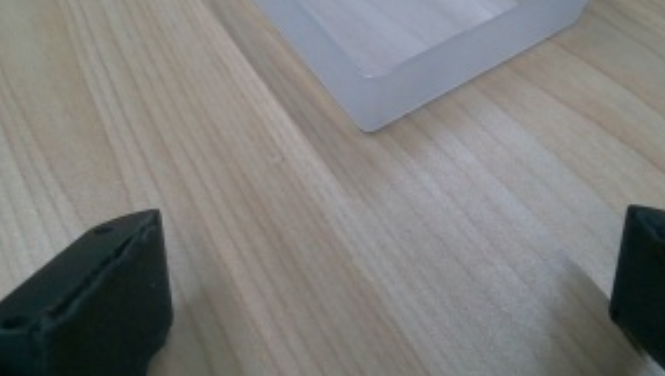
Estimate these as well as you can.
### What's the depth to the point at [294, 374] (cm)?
Approximately 9.2 centimeters.

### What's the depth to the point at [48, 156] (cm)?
Approximately 11.7 centimeters.

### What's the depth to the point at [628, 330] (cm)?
Approximately 9.1 centimeters.

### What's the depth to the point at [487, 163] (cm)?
Approximately 11.2 centimeters.

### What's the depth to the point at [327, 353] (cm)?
Approximately 9.3 centimeters.

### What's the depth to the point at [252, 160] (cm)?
Approximately 11.4 centimeters.

